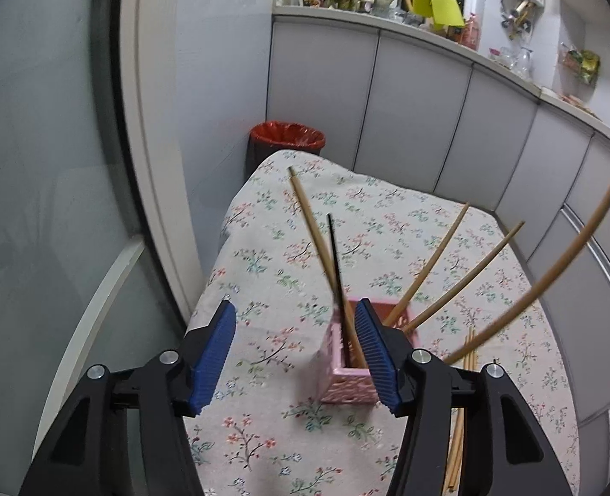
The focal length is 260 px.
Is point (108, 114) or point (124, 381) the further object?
point (108, 114)

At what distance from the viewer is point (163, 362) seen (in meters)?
0.066

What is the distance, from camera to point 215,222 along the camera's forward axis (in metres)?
0.690

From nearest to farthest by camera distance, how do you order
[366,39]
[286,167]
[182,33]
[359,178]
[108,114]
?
[108,114] < [182,33] < [286,167] < [359,178] < [366,39]

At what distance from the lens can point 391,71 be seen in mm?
782

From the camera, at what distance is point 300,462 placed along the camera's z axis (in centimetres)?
18.8

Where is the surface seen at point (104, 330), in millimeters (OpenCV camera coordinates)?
(-153, 65, 152)

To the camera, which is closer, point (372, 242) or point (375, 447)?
point (375, 447)

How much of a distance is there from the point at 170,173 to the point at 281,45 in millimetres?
881

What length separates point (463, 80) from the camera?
738mm

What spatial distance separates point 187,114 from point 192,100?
0.103 ft

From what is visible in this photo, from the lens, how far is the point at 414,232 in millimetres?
468

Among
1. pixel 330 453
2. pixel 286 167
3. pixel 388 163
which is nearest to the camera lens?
pixel 330 453

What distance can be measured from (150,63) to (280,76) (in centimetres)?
89.0

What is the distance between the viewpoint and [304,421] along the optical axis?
22.3 cm

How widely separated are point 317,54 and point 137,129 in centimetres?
90.5

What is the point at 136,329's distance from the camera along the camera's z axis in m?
0.210

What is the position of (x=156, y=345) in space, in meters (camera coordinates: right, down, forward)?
(-0.172, 0.115, 0.257)

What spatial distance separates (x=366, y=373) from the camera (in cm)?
17.5

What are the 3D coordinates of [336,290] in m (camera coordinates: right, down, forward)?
(0.024, 0.033, 0.197)

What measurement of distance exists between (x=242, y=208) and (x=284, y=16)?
828 mm

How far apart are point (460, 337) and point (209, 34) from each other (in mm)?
702

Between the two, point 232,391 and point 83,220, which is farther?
point 232,391
